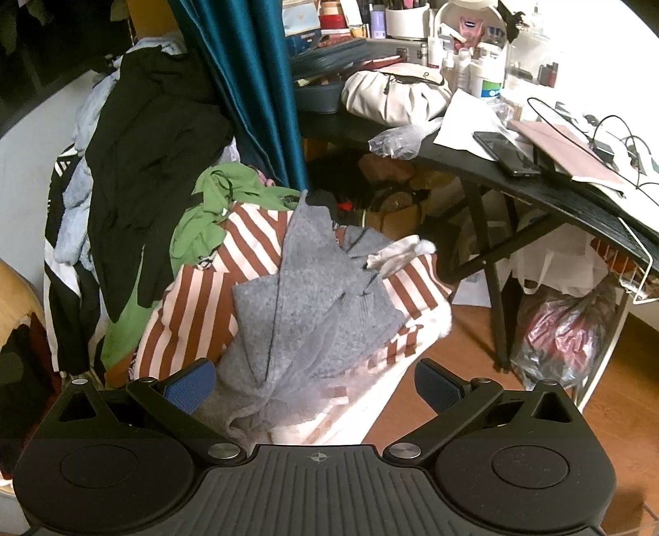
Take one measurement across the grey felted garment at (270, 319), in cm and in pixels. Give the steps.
True size ≈ 18.7 cm
Opposite edges: (232, 291), (341, 372)
Size in pixels = √((341 − 232)² + (372 − 291)²) = 136 px
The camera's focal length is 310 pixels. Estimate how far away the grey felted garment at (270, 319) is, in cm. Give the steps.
Distance from the camera = focal length × true size ÷ size in pixels = 310 × 18.7 ÷ 136 = 42.6 cm
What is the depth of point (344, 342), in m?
0.428
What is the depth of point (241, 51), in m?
0.424
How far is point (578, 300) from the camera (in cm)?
74.1
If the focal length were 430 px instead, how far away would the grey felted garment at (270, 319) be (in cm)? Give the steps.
Distance from the camera = focal length × true size ÷ size in pixels = 430 × 18.7 ÷ 136 = 59.1 cm
